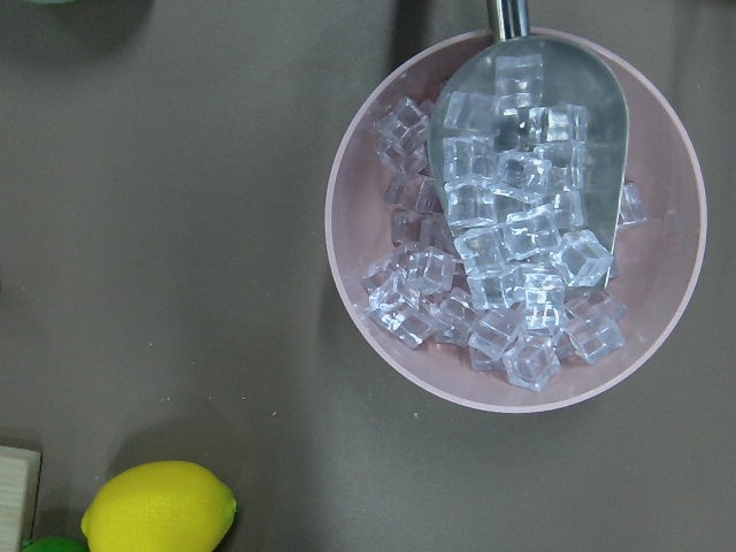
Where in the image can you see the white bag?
No white bag visible
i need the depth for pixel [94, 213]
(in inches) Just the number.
14.4
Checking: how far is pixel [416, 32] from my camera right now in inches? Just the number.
14.5
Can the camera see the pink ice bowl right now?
Yes
